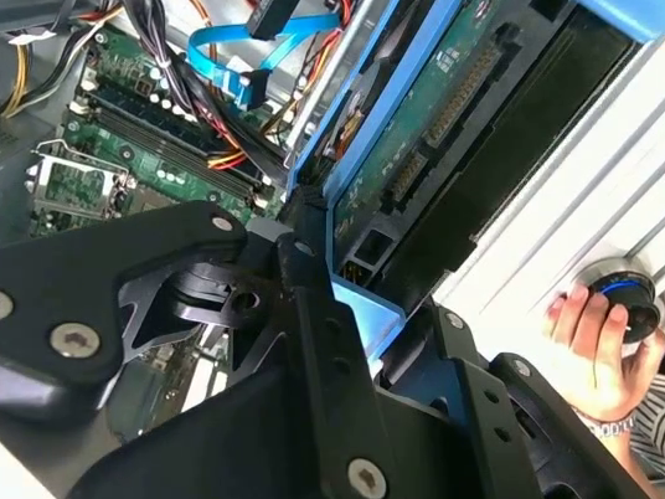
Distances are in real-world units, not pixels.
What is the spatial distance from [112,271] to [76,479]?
0.033m

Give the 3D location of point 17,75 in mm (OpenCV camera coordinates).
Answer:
(-216, -120, 333)

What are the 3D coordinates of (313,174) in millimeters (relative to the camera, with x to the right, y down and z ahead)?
(-8, -29, 192)

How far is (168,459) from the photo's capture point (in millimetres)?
59

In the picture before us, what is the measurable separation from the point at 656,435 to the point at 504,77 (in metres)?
0.777

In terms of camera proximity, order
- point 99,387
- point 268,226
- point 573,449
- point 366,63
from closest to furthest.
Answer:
1. point 99,387
2. point 573,449
3. point 268,226
4. point 366,63

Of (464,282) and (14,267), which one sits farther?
(464,282)

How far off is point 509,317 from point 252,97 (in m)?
0.376

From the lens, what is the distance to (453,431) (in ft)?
0.286

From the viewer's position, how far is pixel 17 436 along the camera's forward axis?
59 mm

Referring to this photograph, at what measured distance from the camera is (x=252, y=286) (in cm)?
10.7

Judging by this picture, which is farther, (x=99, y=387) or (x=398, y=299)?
(x=398, y=299)

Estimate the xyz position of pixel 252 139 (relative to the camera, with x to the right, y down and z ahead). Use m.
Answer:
(-0.050, -0.069, 0.312)

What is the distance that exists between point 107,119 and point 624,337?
1.514 feet

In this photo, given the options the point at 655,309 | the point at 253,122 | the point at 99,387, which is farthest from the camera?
the point at 655,309

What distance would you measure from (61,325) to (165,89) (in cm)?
32.8

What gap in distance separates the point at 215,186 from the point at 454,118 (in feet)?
1.030

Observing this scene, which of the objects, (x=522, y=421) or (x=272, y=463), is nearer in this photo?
(x=272, y=463)

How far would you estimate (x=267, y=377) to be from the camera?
0.261 feet

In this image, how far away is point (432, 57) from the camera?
12.5 centimetres

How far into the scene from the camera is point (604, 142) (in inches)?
15.80

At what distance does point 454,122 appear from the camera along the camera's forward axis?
0.364 ft

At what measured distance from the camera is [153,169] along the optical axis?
39.2 centimetres
